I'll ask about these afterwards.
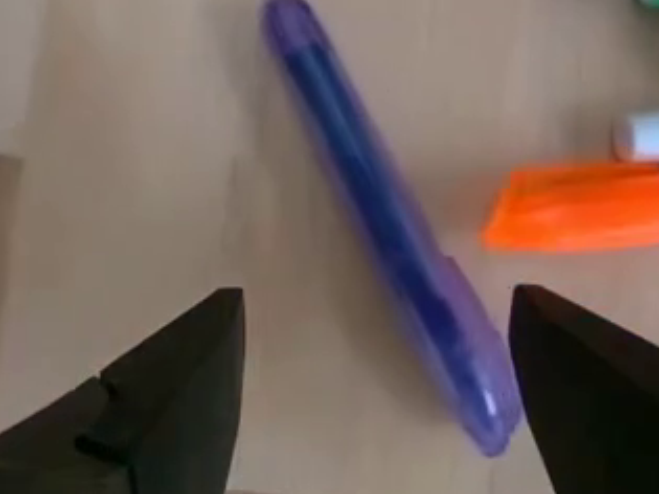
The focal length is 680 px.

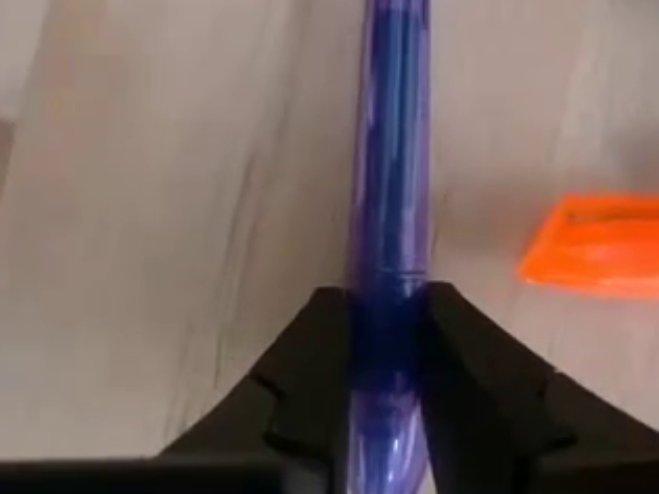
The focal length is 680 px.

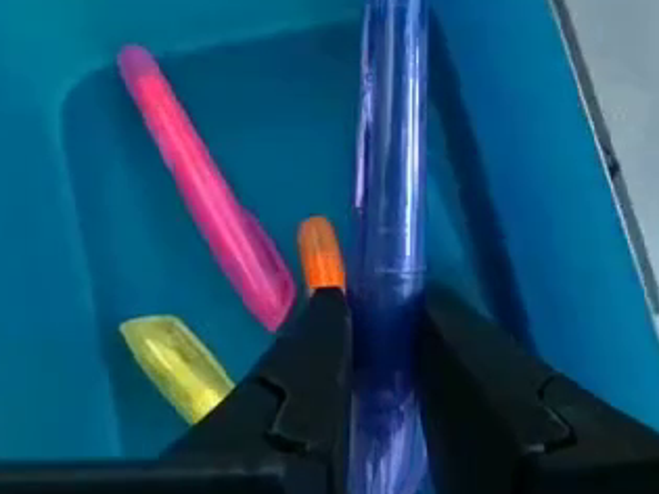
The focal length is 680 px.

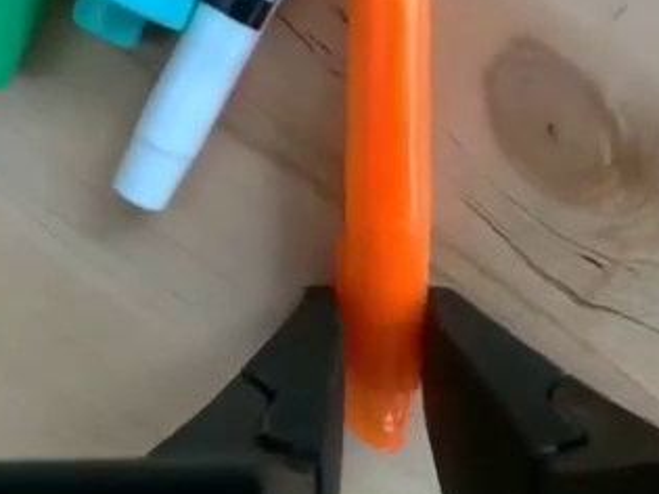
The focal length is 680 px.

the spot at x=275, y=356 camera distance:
3.1 inches
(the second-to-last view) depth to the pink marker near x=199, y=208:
7.2 inches
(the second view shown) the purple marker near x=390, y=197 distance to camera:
3.6 inches
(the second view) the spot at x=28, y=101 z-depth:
3.7 inches
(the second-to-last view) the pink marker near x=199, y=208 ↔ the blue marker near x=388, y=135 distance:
3.6 inches
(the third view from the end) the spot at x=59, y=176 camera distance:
3.7 inches
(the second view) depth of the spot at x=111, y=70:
3.6 inches
